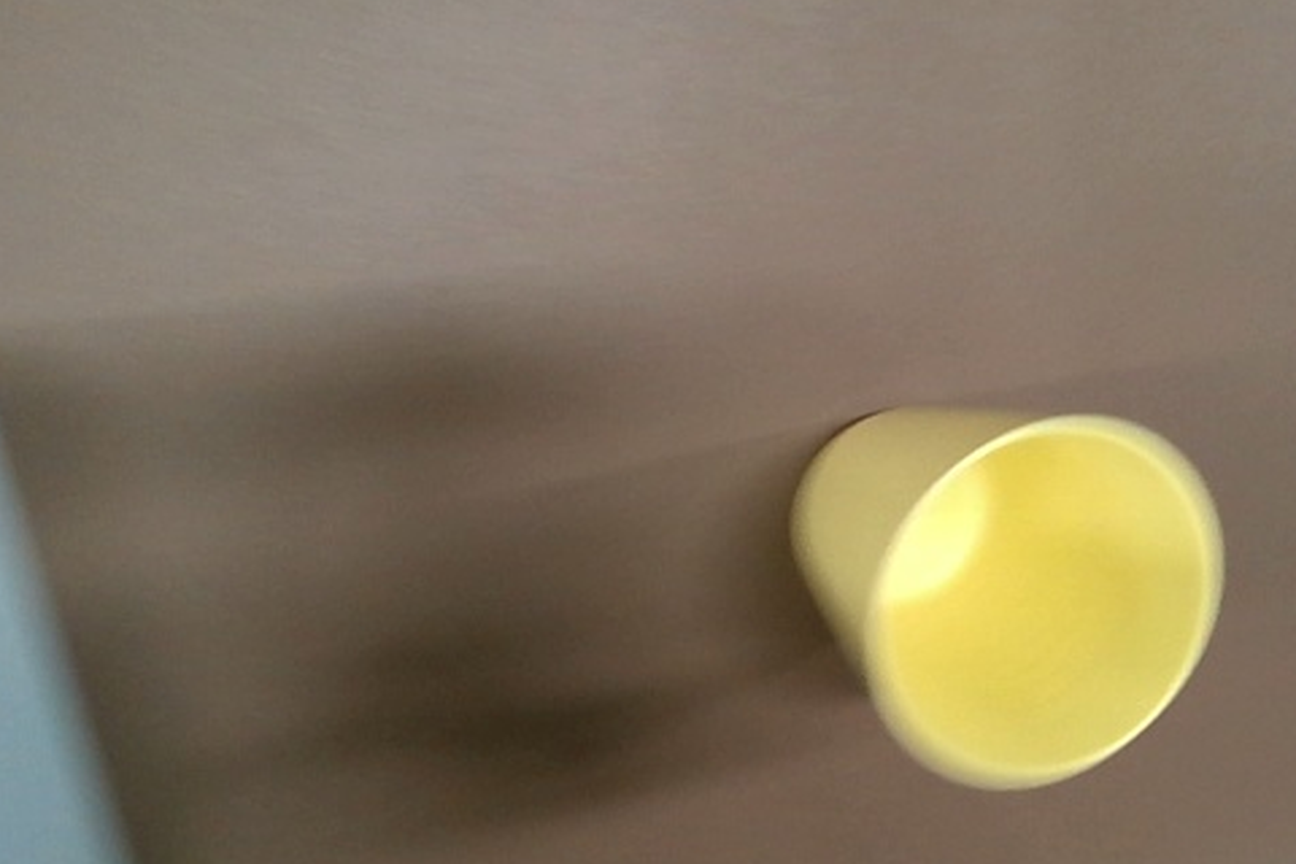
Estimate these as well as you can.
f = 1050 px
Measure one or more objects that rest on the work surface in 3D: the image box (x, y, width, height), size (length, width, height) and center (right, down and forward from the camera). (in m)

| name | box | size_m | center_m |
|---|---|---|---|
| yellow plastic cup | [794, 408, 429, 380] | [0.080, 0.079, 0.071] | [0.079, 0.032, 0.248] |

